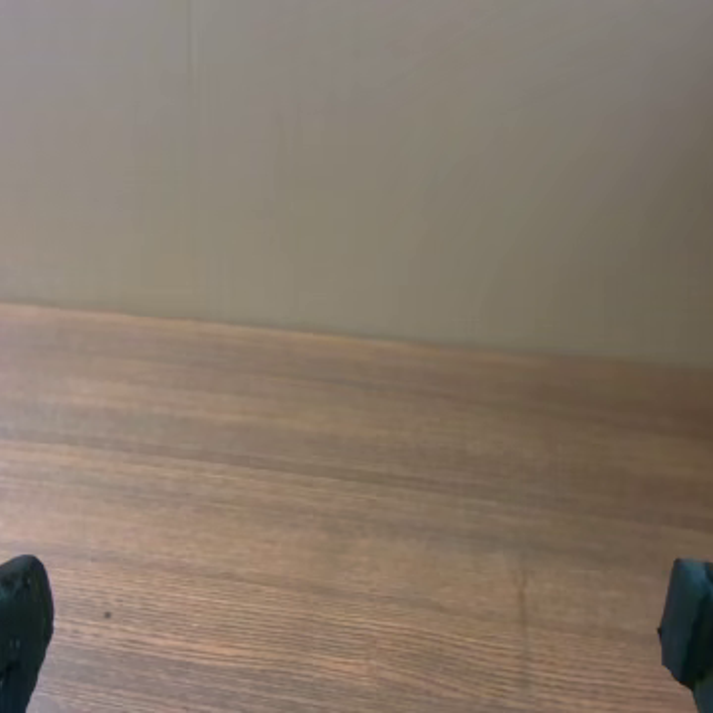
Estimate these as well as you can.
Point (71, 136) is 0.170 m above the work surface.
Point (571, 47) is 0.271 m above the work surface.
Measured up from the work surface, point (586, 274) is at 0.082 m.
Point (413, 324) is 0.016 m above the work surface.
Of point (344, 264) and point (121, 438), point (344, 264) is higher.
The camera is 0.260 m above the work surface.
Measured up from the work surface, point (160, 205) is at 0.113 m.
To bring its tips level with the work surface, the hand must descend 0.187 m.
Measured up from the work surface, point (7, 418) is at 0.000 m.
